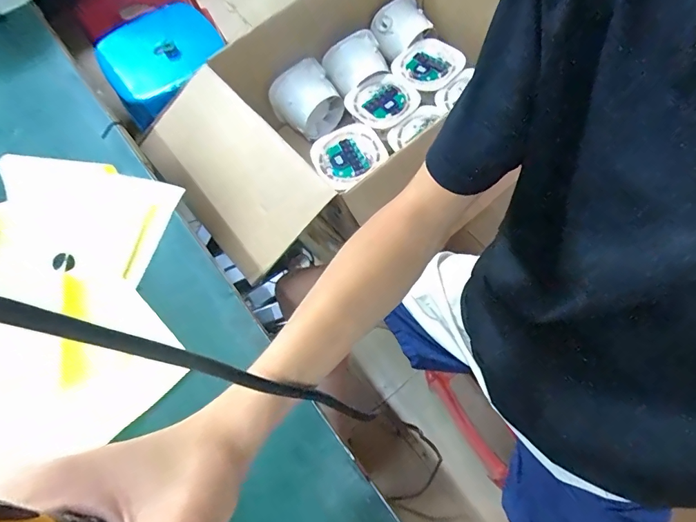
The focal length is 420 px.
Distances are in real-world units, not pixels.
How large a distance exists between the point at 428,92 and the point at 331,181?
0.979 ft

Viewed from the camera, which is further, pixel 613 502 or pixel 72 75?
pixel 72 75

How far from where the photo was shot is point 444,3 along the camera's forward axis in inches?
39.30

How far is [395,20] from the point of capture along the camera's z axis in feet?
3.10

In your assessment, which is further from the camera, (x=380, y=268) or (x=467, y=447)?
(x=467, y=447)

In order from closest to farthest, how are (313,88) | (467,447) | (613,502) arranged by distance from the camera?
(613,502)
(467,447)
(313,88)

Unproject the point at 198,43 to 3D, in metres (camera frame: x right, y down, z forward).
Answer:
(-0.414, -0.612, 1.215)

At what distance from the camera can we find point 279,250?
0.66 meters

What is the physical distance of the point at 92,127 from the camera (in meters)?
0.57

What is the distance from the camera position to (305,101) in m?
0.92

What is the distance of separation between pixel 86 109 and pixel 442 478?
0.84 meters

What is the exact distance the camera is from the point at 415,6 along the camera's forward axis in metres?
0.97

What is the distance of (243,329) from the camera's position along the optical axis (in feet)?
1.20

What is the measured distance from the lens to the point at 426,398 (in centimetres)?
86.9

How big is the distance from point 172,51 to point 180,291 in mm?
877

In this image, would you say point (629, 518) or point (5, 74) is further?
point (5, 74)

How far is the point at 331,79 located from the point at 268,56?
0.521 feet

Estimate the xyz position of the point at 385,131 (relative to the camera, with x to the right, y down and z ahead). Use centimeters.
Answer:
(8.2, -27.4, 87.8)

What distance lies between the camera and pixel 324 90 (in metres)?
0.92

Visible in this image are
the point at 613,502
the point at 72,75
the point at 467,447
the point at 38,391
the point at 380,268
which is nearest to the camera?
the point at 380,268

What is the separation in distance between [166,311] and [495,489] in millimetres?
714

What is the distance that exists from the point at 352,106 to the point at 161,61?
19.73 inches

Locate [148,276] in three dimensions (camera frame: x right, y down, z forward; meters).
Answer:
(-0.180, 0.014, 0.398)
